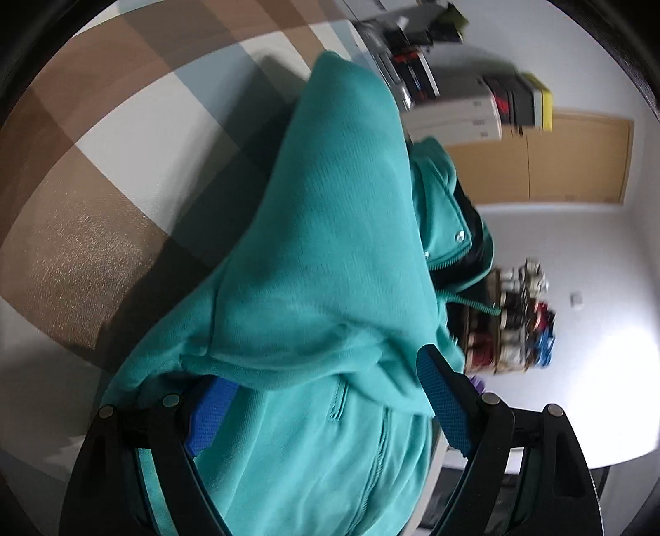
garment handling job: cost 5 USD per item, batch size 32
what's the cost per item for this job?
The cost is 5 USD per item.
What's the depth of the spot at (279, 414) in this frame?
0.126 metres
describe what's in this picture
A fisheye view of a two-fingered gripper at a teal garment lying on a checked surface, with shelves of items and a white wall in the background.
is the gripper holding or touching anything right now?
Yes, its fingers are at the fabric of a teal garment.
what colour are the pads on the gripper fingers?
Blue
